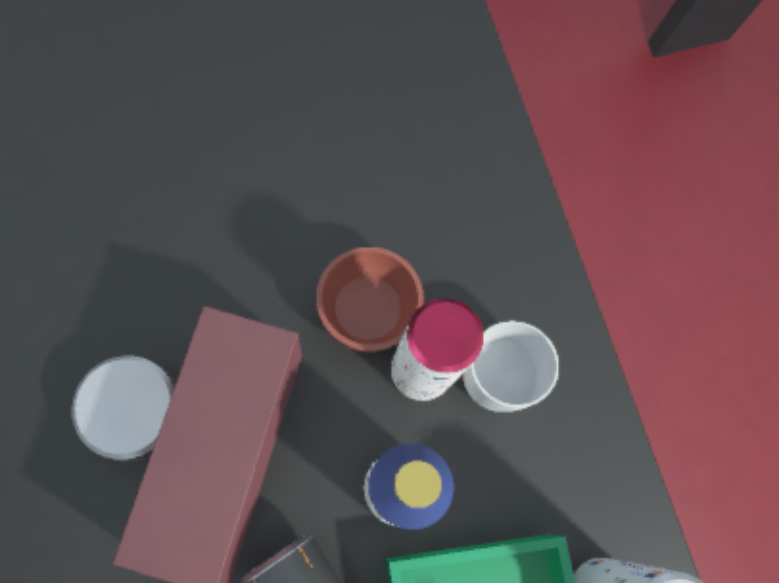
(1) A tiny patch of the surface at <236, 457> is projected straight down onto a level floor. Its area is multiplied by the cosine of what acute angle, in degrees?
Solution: 0
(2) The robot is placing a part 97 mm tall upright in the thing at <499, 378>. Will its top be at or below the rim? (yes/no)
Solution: No
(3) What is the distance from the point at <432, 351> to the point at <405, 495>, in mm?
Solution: 97
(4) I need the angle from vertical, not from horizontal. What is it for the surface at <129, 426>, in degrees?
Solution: 90
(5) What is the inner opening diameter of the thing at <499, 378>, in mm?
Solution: 66
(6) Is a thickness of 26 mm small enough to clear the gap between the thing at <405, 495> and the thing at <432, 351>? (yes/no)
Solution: Yes
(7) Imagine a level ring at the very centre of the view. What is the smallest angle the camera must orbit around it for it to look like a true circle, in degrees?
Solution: 18
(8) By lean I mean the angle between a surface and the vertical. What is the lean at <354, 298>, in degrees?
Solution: 90
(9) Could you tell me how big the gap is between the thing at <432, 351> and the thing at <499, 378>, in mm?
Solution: 6
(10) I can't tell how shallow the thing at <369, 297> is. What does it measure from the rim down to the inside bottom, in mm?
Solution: 31
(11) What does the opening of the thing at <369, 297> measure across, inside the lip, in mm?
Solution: 81
